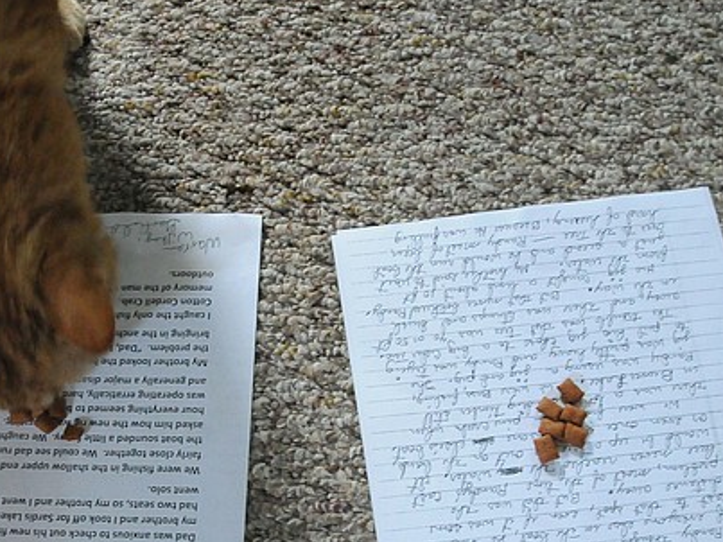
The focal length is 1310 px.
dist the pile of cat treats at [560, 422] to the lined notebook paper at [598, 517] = 2 in
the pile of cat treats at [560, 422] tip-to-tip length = 2 in
